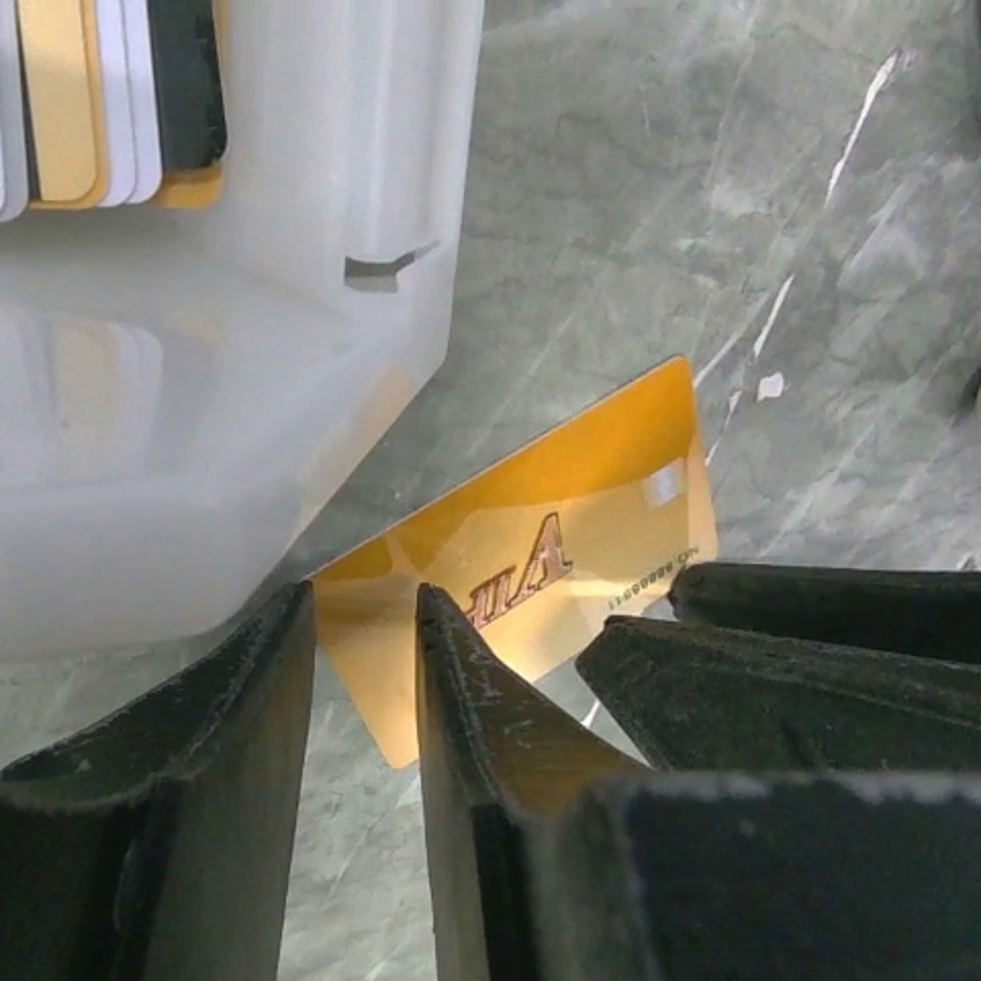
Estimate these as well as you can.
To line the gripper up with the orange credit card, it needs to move 36 mm right.
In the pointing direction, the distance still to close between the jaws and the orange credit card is 22 mm.
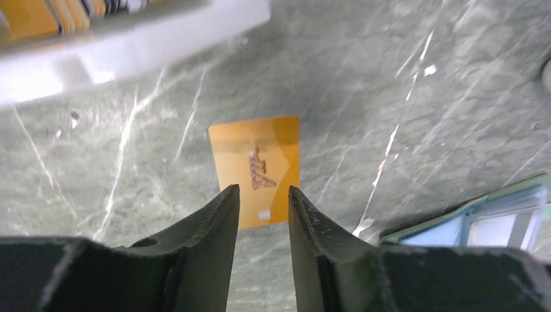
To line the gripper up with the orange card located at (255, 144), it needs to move 6 mm left.
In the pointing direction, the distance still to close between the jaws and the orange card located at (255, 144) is 36 mm.
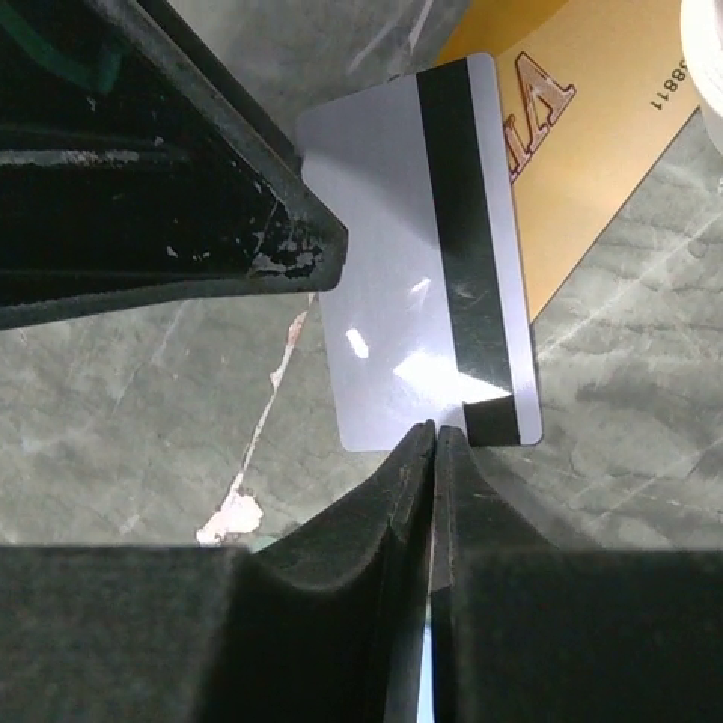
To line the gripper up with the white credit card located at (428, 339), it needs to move 2 mm left.
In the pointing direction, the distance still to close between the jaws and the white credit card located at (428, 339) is 20 mm.
